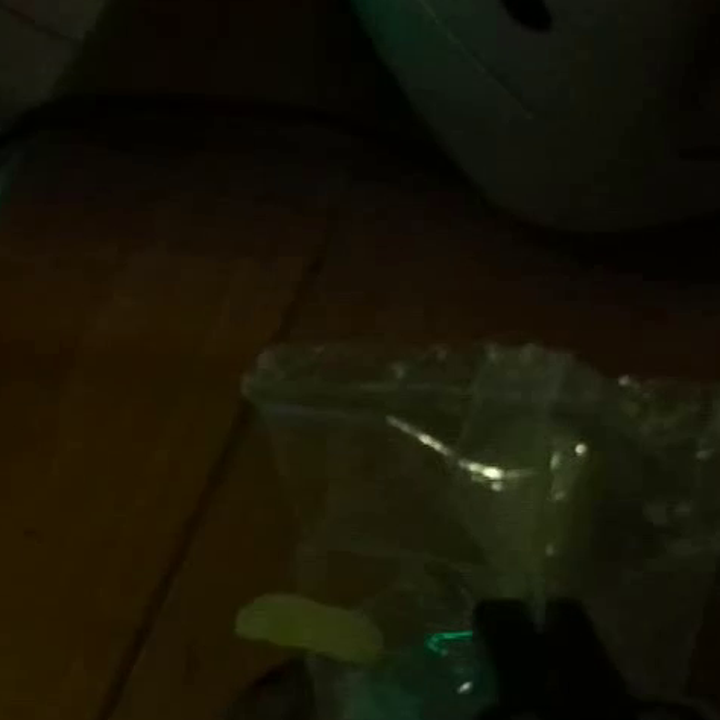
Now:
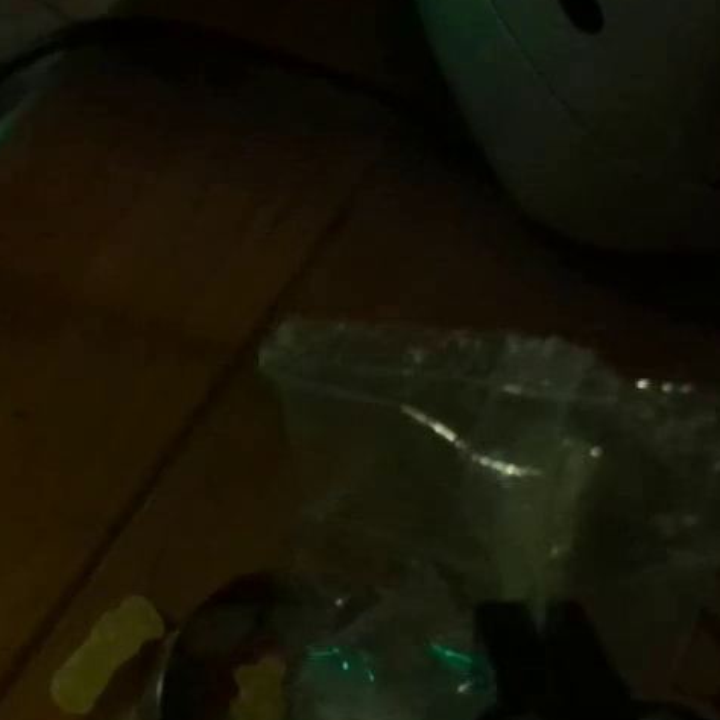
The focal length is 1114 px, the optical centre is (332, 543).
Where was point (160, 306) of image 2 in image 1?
[150, 390]
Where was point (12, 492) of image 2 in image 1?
[36, 613]
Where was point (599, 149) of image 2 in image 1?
[569, 144]
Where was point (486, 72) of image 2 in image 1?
[441, 81]
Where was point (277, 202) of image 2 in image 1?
[250, 256]
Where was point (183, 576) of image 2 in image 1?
[216, 663]
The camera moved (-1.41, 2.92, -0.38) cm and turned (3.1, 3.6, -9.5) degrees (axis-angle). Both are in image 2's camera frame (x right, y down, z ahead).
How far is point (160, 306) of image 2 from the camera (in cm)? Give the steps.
Same point in image 1: (150, 390)
Lens distortion: small
Corrected for the turn = (150, 390) rotated by (-3.1, -3.6, 9.5) degrees = (102, 416)
Shift in y = 416 - 306 = 110 px
Pixels from centre = 416 - 543 = -127 px
Depth = (focal length × move down - pixels from centre × move ahead) / shift = (1114 × 2.92 - (-127) × (-0.38)) / 110 = (3252.88 - 48.26) / 110 = 3204.62 / 110 = 29.1 cm
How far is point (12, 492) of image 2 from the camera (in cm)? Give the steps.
Same point in image 1: (36, 613)
Lens distortion: small
Corrected for the turn = (36, 613) rotated by (-3.1, -3.6, 9.5) degrees = (-54, 618)
Shift in y = 618 - 492 = 126 px
Pixels from centre = 618 - 543 = 75 px
Depth = (focal length × move down - pixels from centre × move ahead) / shift = (1114 × 2.92 - 75 × (-0.38)) / 126 = (3252.88 - (-28.5)) / 126 = 3281.38 / 126 = 26.0 cm
